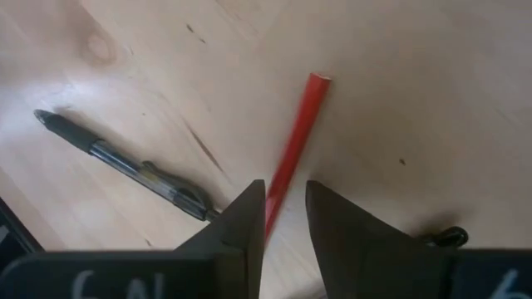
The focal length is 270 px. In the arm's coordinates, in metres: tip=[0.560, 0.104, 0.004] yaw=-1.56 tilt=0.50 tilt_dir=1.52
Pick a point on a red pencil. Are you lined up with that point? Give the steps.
Red pencil: pixel (295, 149)
Spot straight below the gripper: (293, 189)
Gap right in the image ~ 0.000 m
Gap up in the image ~ 0.019 m
Image right, in the arm's axes = (cos(yaw), sin(yaw)) = (cos(-1.56), sin(-1.56)) = (0.011, -1.000)
Image up, in the arm's axes = (-sin(yaw), cos(yaw)) = (1.000, 0.011)
Move = gap right * image right + gap up * image up = 0.000 * (0.011, -1.000) + 0.019 * (1.000, 0.011) = (0.019, 0.000) m
Target = tip + move = (0.560, 0.104) + (0.019, 0.000) = (0.579, 0.104) m
Length of the move = sqrt(0.019**2 + 0.000**2) = 0.019 m
Lined up (within 0.02 m)? 0.019 < 0.02, so yes
